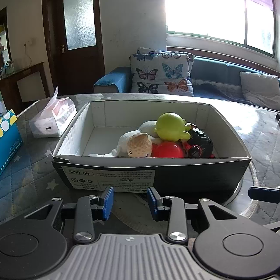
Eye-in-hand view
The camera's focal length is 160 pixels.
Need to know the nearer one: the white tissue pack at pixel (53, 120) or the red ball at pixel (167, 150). the red ball
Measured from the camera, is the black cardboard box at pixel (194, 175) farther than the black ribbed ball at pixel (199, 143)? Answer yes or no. no
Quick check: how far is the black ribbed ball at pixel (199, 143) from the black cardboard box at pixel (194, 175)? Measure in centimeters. 7.7cm
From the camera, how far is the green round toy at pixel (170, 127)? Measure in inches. 9.9in
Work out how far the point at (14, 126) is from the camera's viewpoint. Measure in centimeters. 29.6cm
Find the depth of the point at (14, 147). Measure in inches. 11.7in
